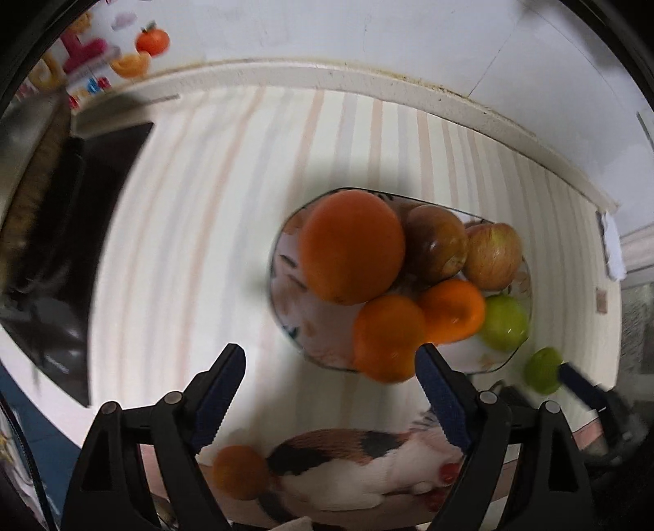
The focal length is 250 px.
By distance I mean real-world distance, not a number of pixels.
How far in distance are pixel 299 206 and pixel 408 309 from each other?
14.7 cm

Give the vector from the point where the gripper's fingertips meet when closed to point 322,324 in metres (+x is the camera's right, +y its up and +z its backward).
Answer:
(-0.005, -0.006, -0.079)

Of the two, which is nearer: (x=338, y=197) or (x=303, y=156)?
(x=338, y=197)

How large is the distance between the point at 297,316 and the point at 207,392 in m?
0.13

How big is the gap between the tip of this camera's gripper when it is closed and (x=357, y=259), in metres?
0.05

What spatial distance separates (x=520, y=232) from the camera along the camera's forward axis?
26.2 centimetres

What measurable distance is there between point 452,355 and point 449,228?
0.12 metres

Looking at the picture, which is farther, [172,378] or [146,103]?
[146,103]

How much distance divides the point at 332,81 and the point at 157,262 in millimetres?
307

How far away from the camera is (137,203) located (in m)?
0.23

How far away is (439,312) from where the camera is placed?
171 millimetres

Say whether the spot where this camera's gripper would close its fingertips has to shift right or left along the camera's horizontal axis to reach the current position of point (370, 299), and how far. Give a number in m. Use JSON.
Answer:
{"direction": "right", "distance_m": 0.029}

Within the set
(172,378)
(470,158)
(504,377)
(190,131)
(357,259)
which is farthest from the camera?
(470,158)

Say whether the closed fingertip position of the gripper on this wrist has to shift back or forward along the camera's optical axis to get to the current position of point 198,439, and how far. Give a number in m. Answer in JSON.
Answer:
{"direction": "back", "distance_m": 0.070}

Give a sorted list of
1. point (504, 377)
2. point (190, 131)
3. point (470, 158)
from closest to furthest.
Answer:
point (504, 377), point (190, 131), point (470, 158)

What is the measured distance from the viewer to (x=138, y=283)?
0.695ft

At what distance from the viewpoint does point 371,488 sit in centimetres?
19.3

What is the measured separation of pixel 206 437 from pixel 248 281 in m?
0.17

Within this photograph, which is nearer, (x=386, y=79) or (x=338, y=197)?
(x=338, y=197)

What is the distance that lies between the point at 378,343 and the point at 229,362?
9.2 cm

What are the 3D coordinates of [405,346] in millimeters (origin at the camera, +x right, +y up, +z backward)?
(49, -44, -151)

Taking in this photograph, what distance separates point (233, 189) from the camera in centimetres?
23.8

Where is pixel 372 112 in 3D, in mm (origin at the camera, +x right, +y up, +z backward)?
(58, 215, -272)

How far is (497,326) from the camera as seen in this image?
0.593 feet

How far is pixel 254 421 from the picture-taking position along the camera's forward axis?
0.20 meters

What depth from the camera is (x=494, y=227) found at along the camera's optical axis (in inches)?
7.27

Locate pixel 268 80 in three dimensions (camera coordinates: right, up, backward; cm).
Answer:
(-8.2, 26.8, -25.7)
